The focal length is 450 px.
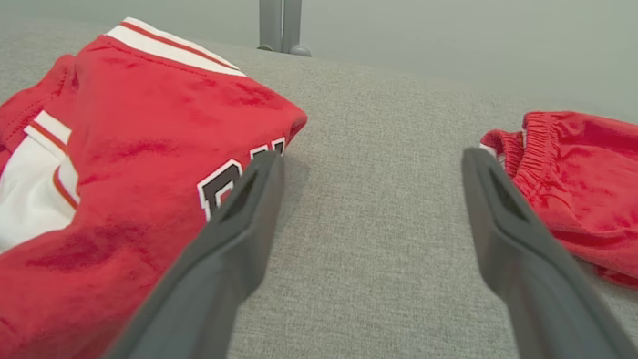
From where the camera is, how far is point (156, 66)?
233 millimetres

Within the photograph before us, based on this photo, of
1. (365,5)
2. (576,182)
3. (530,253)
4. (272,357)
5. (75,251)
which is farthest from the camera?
(365,5)

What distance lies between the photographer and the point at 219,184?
0.671ft

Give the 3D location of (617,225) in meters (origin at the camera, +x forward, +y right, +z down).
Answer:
(0.260, 0.181, 0.029)

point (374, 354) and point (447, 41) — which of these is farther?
point (447, 41)

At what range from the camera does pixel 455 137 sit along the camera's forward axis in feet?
1.164

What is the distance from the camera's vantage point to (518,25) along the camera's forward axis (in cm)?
63.3

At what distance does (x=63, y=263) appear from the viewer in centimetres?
17.2

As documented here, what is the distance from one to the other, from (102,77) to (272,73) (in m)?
0.202

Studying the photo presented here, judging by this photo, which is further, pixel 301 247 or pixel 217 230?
pixel 301 247

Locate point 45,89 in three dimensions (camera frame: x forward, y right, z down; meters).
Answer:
(0.271, -0.163, -0.054)

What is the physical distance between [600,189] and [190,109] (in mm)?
257

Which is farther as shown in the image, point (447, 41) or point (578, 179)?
point (447, 41)

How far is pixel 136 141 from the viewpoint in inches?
7.86

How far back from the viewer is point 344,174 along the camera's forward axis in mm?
309

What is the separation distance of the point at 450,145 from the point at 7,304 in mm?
287

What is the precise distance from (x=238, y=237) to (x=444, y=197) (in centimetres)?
23.7

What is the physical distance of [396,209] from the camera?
0.289 metres

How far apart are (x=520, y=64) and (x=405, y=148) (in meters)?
0.449

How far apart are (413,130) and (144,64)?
0.685ft

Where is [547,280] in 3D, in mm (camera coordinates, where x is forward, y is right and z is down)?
(73, 38, 17)

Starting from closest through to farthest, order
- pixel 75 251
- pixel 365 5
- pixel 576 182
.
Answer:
pixel 75 251 < pixel 576 182 < pixel 365 5

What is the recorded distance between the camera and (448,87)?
418 mm
